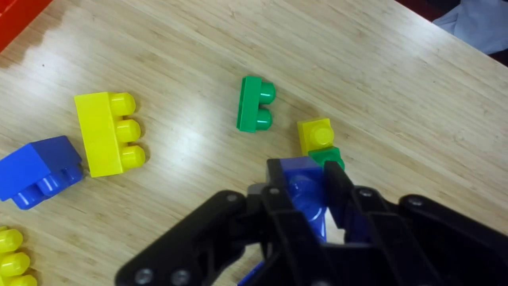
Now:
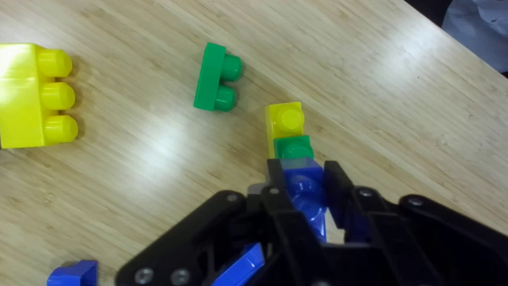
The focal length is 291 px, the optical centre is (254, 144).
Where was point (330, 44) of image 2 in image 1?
[351, 61]
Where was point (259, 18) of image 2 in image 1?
[287, 46]
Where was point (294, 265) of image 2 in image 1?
on the gripper
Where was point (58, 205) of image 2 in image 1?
[135, 217]
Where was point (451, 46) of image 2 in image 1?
[463, 50]
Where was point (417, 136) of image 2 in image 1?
[436, 135]
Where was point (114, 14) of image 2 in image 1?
[165, 56]
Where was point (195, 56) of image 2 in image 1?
[234, 84]
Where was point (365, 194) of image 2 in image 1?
on the gripper
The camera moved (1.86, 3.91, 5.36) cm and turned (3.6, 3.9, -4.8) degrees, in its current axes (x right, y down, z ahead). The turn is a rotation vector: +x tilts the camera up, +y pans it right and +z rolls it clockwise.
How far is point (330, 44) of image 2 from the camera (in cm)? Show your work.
Match in image 1: (351, 61)
Lens distortion: small
Corrected for the turn = (351, 61) rotated by (-3.6, -3.9, 4.8) degrees = (334, 89)
Disparity in y = 89 - 44 = 45 px
Pixels from centre = 89 - 144 = -55 px
Depth = (focal length * move down - pixels from centre * move ahead) / disparity = (291 * 3.91 - (-55) * 5.36) / 45 = (1137.81 - (-294.8)) / 45 = 1432.61 / 45 = 31.8 cm
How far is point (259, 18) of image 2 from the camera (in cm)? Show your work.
Match in image 1: (287, 46)
Lens distortion: small
Corrected for the turn = (287, 46) rotated by (-3.6, -3.9, 4.8) degrees = (274, 69)
Disparity in y = 69 - 18 = 51 px
Pixels from centre = 69 - 144 = -75 px
Depth = (focal length * move down - pixels from centre * move ahead) / disparity = (291 * 3.91 - (-75) * 5.36) / 51 = (1137.81 - (-402)) / 51 = 1539.81 / 51 = 30.2 cm
